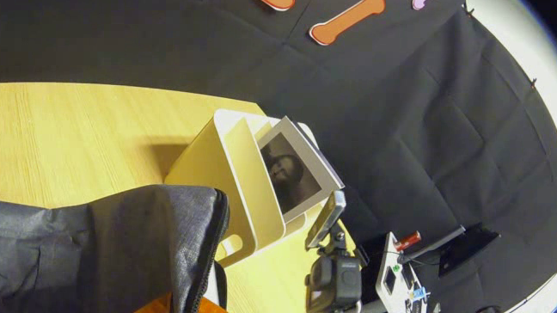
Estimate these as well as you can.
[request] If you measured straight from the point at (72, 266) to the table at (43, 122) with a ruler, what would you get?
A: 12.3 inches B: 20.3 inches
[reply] A
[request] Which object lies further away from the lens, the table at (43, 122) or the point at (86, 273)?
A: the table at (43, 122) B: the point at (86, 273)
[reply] A
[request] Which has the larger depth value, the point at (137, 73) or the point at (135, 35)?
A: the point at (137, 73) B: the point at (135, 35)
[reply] A
